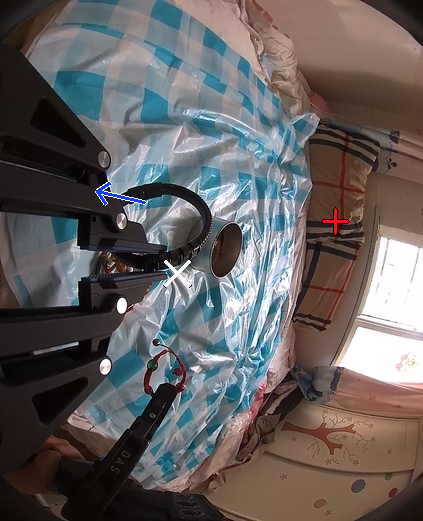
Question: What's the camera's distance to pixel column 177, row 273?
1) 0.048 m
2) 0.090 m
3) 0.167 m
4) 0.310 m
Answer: 4

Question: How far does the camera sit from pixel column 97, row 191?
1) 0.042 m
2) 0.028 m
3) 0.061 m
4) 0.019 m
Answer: 3

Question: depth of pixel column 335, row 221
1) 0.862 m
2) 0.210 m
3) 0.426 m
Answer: 1

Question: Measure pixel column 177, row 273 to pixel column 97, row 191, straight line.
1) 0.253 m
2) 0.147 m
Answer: 1

